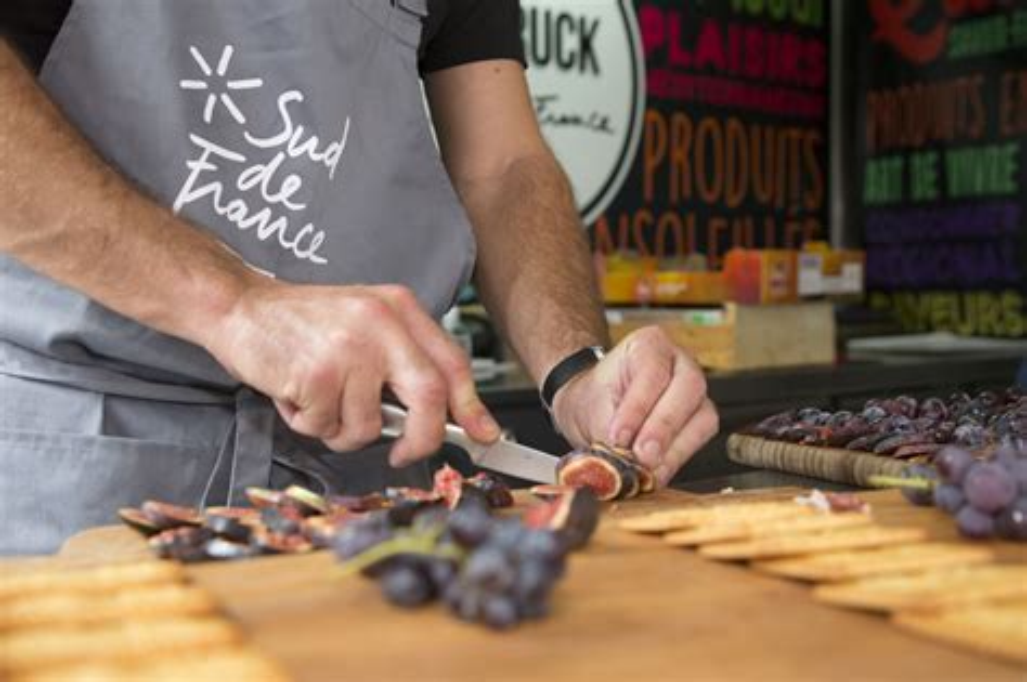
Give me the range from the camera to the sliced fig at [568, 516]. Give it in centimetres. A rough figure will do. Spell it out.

one hundred eight centimetres

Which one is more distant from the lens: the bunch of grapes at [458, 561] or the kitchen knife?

the kitchen knife

